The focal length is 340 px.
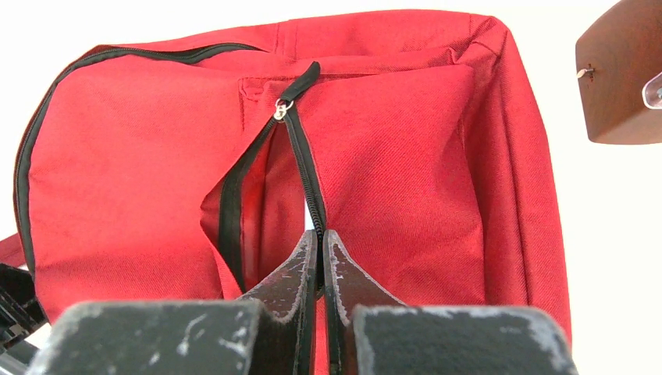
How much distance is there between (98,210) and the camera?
0.269m

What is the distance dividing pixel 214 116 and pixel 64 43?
1.206 ft

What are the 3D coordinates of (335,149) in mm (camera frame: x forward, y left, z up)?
(203, -2, 24)

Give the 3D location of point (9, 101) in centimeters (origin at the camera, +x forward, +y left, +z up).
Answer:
(46.7, 45.0, 12.3)

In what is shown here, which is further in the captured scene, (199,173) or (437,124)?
(199,173)

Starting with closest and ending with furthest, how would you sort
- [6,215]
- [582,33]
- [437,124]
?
1. [437,124]
2. [582,33]
3. [6,215]

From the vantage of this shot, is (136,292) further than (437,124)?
Yes

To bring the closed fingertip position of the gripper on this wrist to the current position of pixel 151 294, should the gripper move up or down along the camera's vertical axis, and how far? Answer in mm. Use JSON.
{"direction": "down", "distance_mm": 56}

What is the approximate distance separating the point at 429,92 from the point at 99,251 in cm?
27.2

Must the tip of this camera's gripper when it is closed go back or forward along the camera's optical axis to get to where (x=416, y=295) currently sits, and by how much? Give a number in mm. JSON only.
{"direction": "forward", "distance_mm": 75}

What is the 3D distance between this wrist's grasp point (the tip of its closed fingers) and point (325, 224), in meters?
0.005

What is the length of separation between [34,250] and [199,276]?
0.479 ft

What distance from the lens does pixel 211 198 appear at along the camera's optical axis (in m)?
0.258

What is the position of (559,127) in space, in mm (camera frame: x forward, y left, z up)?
(308, -211, 57)

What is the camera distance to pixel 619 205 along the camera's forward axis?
0.951 feet

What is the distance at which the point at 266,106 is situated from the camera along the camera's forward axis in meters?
0.234

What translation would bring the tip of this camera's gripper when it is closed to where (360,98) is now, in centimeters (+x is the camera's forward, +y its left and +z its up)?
(7.3, -2.3, 8.1)

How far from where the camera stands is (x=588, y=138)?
0.991 feet

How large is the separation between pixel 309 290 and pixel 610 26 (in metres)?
0.333

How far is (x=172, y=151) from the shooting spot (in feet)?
0.880

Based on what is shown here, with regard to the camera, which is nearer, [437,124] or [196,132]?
[437,124]

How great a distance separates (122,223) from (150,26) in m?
0.296

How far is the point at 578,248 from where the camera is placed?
29.2 cm

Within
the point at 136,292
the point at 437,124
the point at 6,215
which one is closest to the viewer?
the point at 437,124

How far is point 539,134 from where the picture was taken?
234 millimetres

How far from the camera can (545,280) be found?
219mm

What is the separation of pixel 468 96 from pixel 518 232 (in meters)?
0.099
